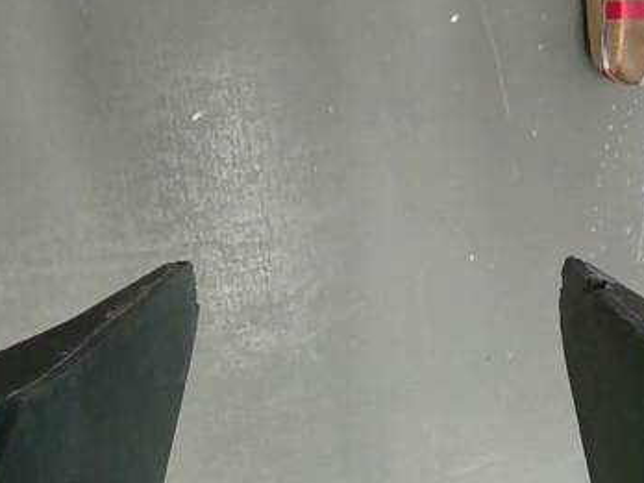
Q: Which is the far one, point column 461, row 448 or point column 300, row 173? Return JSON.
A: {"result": "point column 461, row 448"}
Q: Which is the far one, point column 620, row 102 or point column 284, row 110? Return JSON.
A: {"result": "point column 620, row 102"}
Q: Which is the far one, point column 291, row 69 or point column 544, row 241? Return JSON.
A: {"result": "point column 544, row 241"}
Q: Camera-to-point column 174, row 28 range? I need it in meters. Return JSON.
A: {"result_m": 0.283}
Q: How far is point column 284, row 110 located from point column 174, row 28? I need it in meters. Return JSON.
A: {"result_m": 0.058}
